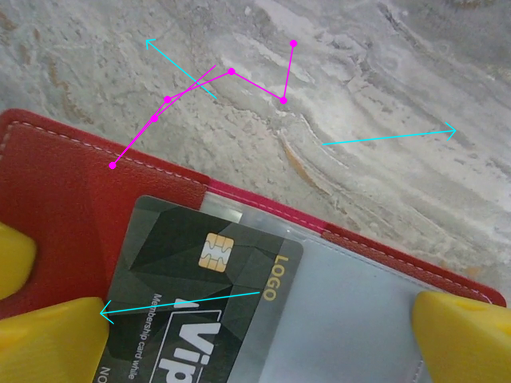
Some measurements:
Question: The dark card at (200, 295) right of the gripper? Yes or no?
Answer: No.

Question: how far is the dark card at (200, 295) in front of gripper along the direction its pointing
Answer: 0.5 cm.

